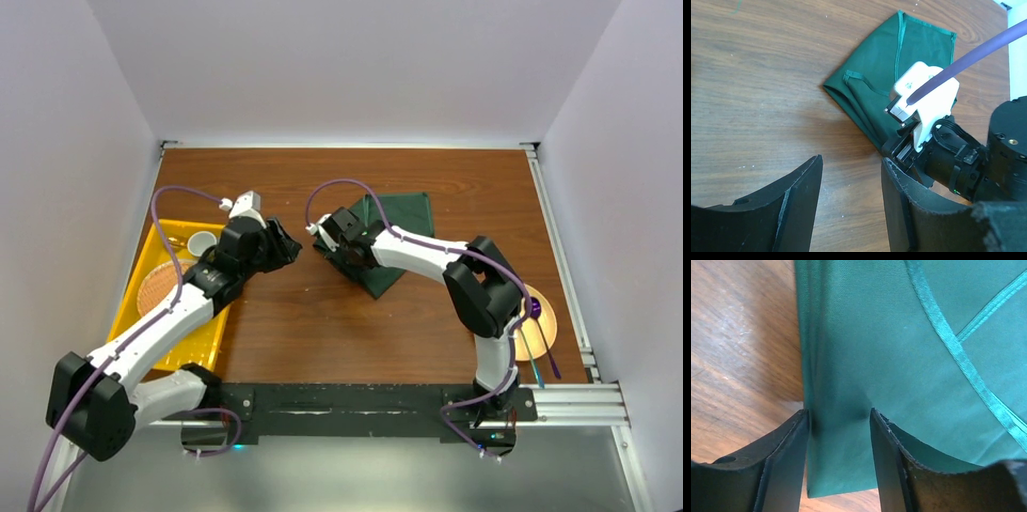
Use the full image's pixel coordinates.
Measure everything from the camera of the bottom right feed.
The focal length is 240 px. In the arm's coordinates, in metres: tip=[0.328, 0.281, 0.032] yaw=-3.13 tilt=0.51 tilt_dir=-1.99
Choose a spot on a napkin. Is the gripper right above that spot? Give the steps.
Napkin: pixel (898, 344)
Where the gripper would land: (835, 405)
Offset right in the image ≈ 0.042 m
Offset up in the image ≈ 0.039 m
Image right, in the arm's axes = (cos(yaw), sin(yaw)) = (cos(-3.13), sin(-3.13)) = (-1.000, -0.012)
Image up, in the arm's axes = (-sin(yaw), cos(yaw)) = (0.012, -1.000)
Move = offset right * image right + offset up * image up = 0.042 * (-1.000, -0.012) + 0.039 * (0.012, -1.000) = (-0.042, -0.040) m
New position = tip + move = (0.328, 0.281) + (-0.042, -0.040) = (0.286, 0.241) m
Length of the move = sqrt((-0.042)^2 + (-0.040)^2) = 0.058 m
Lined up (within 0.02 m)? 0.058 >= 0.02, so no
